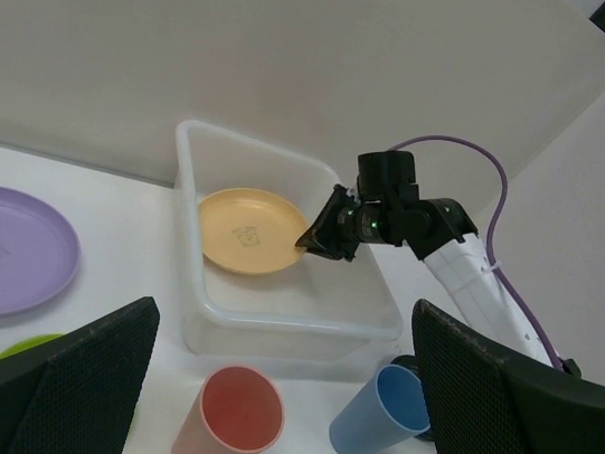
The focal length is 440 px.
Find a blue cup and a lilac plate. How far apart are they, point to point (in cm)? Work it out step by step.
Blue cup: pixel (385, 414), depth: about 49.7 cm
Lilac plate: pixel (10, 246), depth: about 53.8 cm
Offset in the image plane: about 49.3 cm
Depth offset = 53.8 - 49.7 = 4.1 cm
Straight-line distance = sqrt(offset in the image plane^2 + depth offset^2) = sqrt(49.3^2 + 4.1^2) = 49.5 cm
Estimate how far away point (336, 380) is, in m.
0.663
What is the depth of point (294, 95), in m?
0.725
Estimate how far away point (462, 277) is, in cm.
49.5
